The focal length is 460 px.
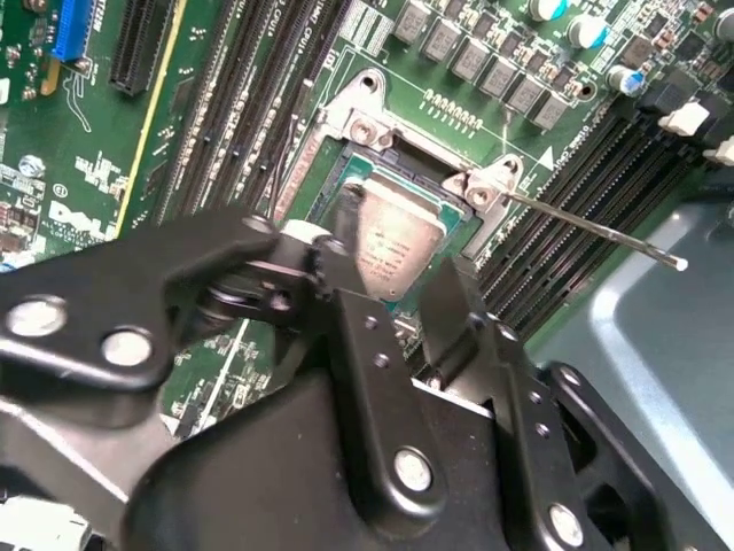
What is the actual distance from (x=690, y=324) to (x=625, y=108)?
0.242 ft

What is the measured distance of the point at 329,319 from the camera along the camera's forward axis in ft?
0.292

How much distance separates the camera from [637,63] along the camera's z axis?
0.137 metres

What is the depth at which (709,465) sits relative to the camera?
0.406ft

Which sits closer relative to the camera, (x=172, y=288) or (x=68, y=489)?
(x=68, y=489)

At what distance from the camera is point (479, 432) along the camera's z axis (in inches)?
3.38

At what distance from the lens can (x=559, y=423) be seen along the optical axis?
9.1cm

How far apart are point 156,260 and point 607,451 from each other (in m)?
0.099

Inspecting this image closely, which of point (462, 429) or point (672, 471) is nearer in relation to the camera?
point (462, 429)

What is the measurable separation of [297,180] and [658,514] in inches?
5.32

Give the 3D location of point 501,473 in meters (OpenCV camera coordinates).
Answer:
(0.024, 0.035, 0.078)

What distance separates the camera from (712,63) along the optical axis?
138 millimetres

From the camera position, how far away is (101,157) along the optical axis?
6.28 inches

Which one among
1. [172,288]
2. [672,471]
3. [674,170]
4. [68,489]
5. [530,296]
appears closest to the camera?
[68,489]

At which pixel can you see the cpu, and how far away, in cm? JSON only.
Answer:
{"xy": [396, 243], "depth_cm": 16.6}

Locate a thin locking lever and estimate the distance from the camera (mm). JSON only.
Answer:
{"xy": [564, 215], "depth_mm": 127}

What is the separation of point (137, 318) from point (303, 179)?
103 millimetres

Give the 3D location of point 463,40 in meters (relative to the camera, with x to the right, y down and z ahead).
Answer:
(0.030, -0.070, 0.136)

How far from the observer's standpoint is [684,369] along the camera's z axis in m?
0.144
